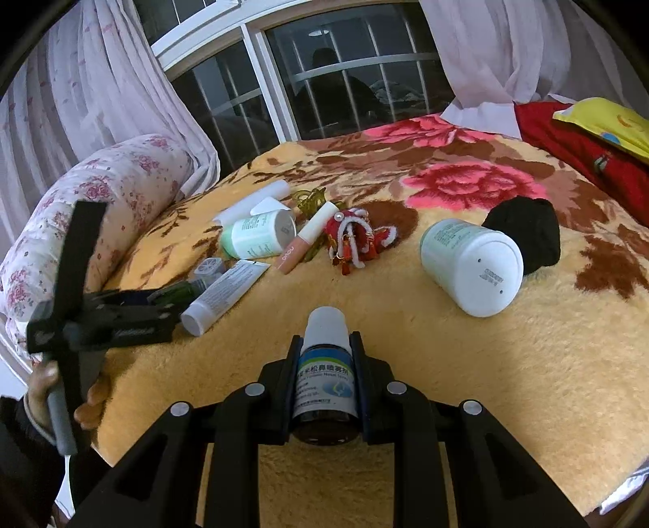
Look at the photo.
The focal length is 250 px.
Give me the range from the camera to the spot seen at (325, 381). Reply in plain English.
The spot seen at (325, 381) sits 8.3 centimetres from the camera.
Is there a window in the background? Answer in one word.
Yes
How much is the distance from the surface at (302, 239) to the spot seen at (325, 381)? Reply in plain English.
The 3D distance between the surface at (302, 239) and the spot seen at (325, 381) comes to 17.2 centimetres.
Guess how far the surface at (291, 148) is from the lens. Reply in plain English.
The surface at (291, 148) lies at roughly 53.5 centimetres from the camera.
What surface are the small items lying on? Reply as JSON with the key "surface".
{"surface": "fuzzy tan blanket with a floral pattern"}
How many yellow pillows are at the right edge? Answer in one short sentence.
There is one yellow pillow at the right edge.
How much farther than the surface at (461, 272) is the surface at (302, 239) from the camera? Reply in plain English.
The distance from the camera to the surface at (302, 239) exceeds that to the surface at (461, 272) by 12.4 centimetres.
